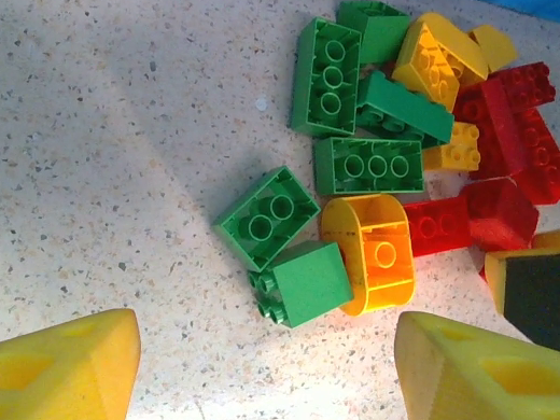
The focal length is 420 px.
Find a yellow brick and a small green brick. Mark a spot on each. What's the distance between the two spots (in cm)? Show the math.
Yellow brick: pixel (424, 71), depth ≈ 25.6 cm
Small green brick: pixel (305, 284), depth ≈ 20.7 cm
Difference across the image ≈ 14.2 cm
Depth difference = 25.6 − 20.7 = 4.9 cm
Total distance = √(difference across the image² + depth difference²) = √(14.2² + 4.9²) = 15.0 cm
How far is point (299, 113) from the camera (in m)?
0.24
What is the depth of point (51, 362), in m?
0.07
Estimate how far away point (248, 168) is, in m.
0.24
